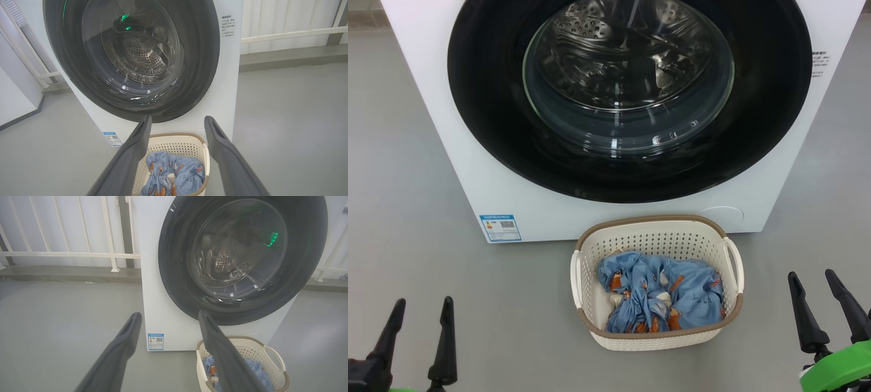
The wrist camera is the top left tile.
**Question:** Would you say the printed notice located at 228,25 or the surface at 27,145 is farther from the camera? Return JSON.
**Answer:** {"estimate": "surface at 27,145"}

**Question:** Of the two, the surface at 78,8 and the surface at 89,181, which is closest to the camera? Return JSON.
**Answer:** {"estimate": "surface at 78,8"}

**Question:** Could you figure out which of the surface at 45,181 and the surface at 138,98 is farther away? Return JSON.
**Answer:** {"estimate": "surface at 45,181"}

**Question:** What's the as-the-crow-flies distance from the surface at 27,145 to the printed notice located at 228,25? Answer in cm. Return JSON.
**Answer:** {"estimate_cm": 142.1}

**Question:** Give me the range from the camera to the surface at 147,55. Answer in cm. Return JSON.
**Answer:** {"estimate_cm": 42.7}

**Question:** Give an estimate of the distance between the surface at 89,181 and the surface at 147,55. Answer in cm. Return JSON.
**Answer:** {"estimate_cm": 60.0}

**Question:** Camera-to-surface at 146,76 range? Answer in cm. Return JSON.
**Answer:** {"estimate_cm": 46.9}

